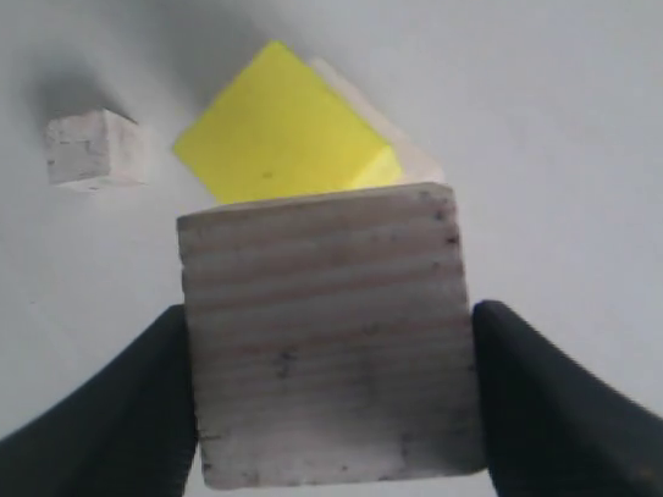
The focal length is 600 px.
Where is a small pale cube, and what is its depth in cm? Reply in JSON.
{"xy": [95, 148], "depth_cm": 35.2}
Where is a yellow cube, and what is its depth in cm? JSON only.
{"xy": [277, 136], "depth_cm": 22.3}
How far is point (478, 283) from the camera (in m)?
0.334
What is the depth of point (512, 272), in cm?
33.2
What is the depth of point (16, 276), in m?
0.394
